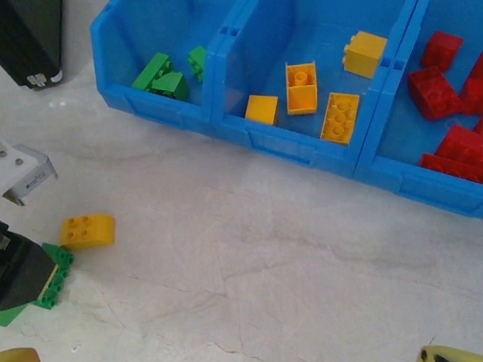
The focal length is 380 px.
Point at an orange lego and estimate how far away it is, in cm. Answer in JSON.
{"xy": [301, 78], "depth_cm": 42.0}
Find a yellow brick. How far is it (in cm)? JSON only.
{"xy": [90, 231], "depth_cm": 40.6}
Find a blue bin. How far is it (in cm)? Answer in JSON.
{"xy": [400, 135], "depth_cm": 40.7}
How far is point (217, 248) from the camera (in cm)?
39.4
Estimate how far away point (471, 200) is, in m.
0.325
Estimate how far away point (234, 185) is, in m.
0.420
